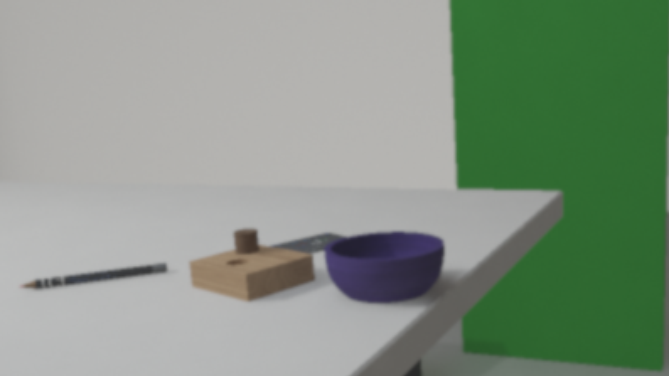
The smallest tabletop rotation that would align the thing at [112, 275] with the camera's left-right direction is 15 degrees.
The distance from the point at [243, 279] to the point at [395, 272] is 11 centimetres.
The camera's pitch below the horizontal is 10 degrees.
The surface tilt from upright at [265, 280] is 0 degrees.
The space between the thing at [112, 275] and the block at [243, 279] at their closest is 5 centimetres.
